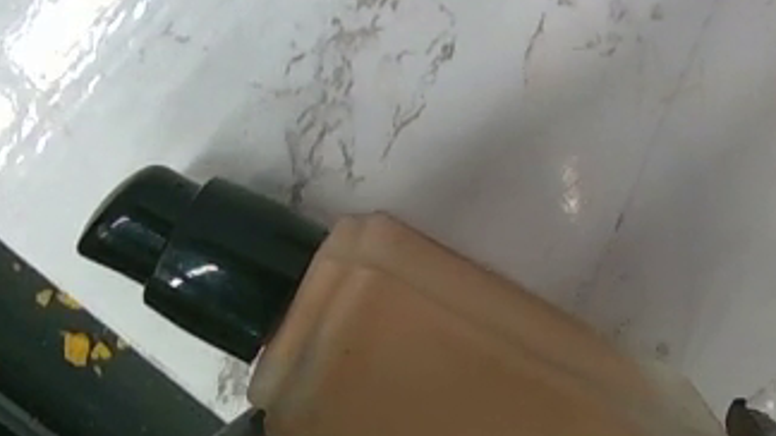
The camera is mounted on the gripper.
Prompt: If you flipped this picture across its vertical axis, on which side of the tan bottle located at column 415, row 370 would the black cap located at column 219, row 252 be: left or right?
Response: right

Prompt: Which way should a virtual pan shift the view, right or left, so that the black cap located at column 219, row 252 drifts toward the edge?
Response: right

